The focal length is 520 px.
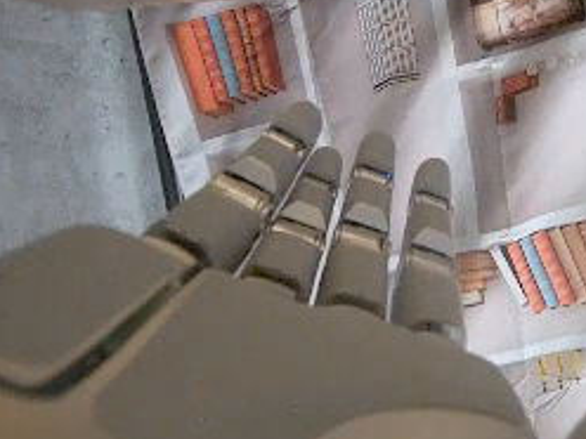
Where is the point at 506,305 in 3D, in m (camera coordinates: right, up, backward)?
(0.276, -0.104, -0.643)

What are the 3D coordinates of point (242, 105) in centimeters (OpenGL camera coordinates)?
(-6.0, 14.0, -71.6)

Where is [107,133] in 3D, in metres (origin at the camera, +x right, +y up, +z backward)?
(-0.227, 0.106, -0.752)

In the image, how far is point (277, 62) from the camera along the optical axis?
69.0 cm

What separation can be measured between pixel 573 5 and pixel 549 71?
0.252ft

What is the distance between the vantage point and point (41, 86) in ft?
2.131

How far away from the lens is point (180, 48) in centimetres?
72.7

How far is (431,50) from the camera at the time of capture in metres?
0.614

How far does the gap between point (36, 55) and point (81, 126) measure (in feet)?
0.300

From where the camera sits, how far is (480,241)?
0.634 metres

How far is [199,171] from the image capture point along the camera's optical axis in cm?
75.3

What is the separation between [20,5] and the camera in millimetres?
622

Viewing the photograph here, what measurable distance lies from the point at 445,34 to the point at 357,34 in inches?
4.31

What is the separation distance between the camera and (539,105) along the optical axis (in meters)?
0.578

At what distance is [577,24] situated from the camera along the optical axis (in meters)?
0.549
